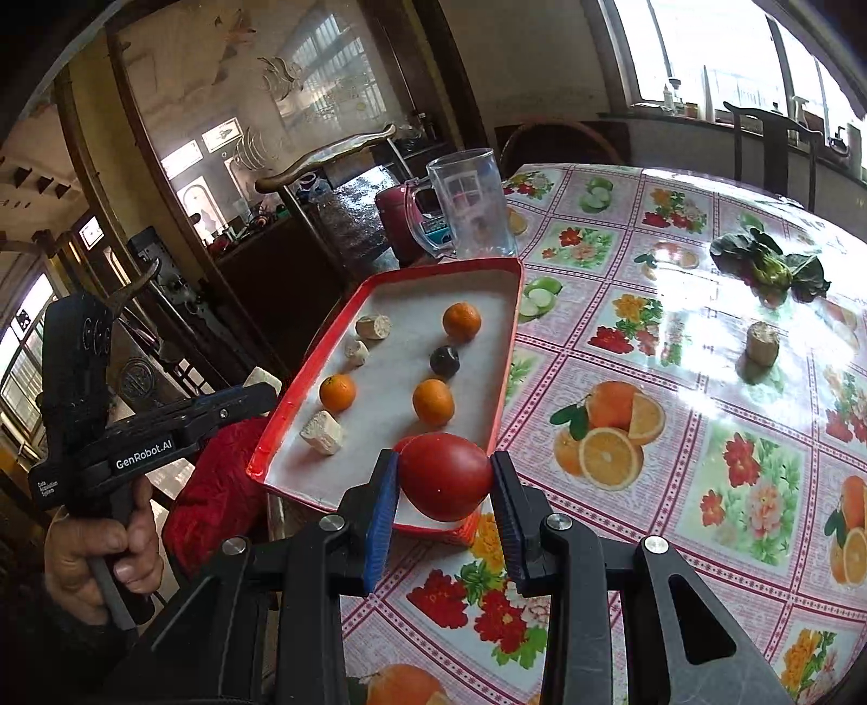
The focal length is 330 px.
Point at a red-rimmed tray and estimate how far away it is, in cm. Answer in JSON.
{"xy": [413, 297], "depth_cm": 40.2}
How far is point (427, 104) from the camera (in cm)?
124.8
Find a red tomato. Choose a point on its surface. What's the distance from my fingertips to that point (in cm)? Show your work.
Where the fingertips would meet: pixel (445, 465), depth ~ 12.9 cm
Red tomato: pixel (444, 473), depth ~ 10.4 cm
Ahead = object depth - fingertip depth = 10.4 - 12.9 = -2.5 cm
Right of the fingertips ~ -0.1 cm
Down from the fingertips ~ -0.4 cm
Straight-line distance = sqrt(ahead**2 + right**2 + down**2) = sqrt((-2.5)**2 + (-0.1)**2 + (-0.4)**2) = 2.5 cm
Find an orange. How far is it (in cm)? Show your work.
Location: (432, 397)
Edge pixels: (415, 411), (451, 395)
Span in pixels = sqrt((451 - 415)**2 + (411 - 395)**2) = 39 px
True span ~ 2.9 cm
Depth = focal length * true span / span in pixels = 330 * 2.9 / 39 = 24.5 cm
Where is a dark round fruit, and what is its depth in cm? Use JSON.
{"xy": [444, 358], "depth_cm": 28.3}
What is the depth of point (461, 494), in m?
0.103
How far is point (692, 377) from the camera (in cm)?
21.3
